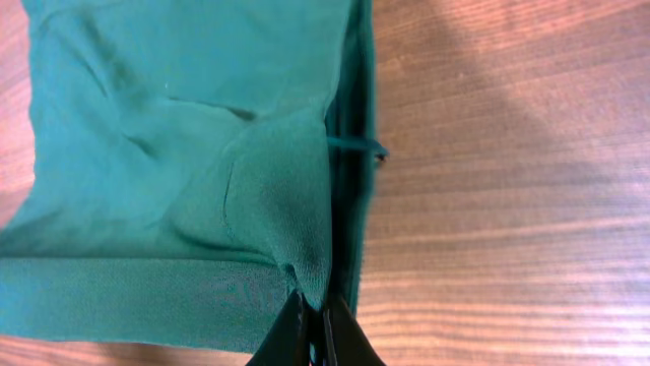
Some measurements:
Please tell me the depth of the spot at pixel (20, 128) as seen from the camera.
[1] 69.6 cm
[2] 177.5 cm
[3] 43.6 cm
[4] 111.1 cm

3

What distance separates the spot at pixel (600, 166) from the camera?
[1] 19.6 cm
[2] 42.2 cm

1

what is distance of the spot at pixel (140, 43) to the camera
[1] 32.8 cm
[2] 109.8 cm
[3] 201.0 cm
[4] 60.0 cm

1

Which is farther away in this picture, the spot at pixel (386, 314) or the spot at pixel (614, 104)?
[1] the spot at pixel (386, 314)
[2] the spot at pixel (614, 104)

1

